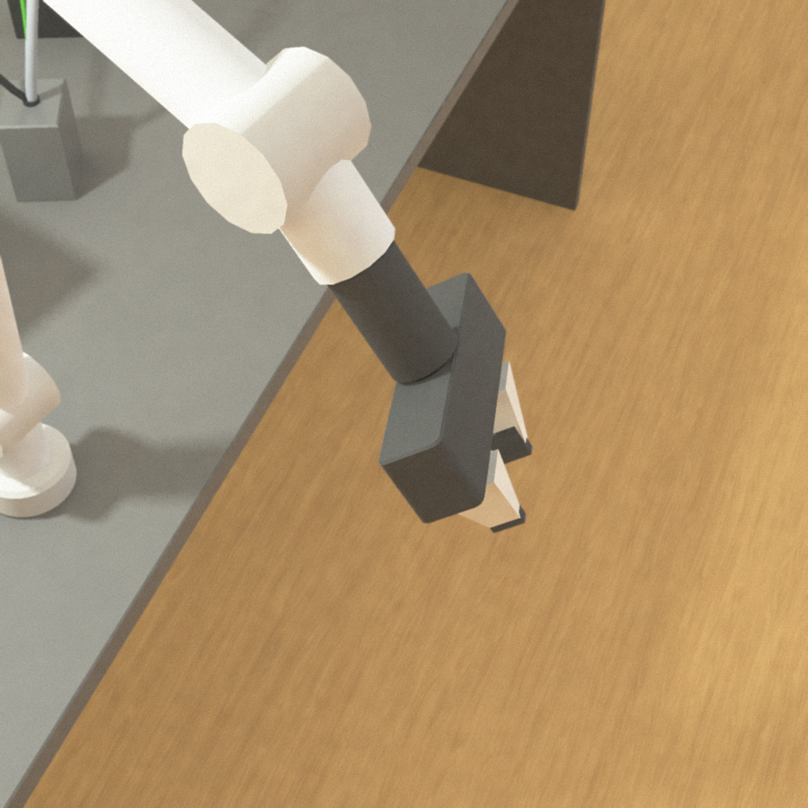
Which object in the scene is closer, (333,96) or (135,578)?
(333,96)

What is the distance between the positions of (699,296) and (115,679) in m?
1.134

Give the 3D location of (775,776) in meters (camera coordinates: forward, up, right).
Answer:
(1.816, -0.479, 0.478)

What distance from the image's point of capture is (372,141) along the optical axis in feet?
4.943

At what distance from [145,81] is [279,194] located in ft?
0.300

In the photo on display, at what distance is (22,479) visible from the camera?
118.0 centimetres

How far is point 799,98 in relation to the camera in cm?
268.3

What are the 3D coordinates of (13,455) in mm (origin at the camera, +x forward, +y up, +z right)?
(1155, -42, -320)

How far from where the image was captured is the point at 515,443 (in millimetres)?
797

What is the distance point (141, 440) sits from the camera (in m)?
1.251

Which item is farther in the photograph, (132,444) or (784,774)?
(784,774)

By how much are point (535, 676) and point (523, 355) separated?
57.7 centimetres

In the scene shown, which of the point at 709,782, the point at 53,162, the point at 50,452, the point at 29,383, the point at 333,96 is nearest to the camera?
the point at 333,96

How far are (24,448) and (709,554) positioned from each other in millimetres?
1167

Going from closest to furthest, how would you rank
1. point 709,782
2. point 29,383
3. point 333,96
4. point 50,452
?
1. point 333,96
2. point 29,383
3. point 50,452
4. point 709,782

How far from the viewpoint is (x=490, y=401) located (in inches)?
29.41

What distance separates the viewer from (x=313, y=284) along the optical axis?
137.3 centimetres

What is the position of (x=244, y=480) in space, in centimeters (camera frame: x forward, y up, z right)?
(211.1, -11.4, -23.9)

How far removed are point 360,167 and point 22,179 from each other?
345 millimetres

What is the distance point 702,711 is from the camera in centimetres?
187.4

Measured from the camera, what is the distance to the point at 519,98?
7.709ft

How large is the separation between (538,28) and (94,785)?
1313 millimetres

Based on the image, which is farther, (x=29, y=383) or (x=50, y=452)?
(x=50, y=452)
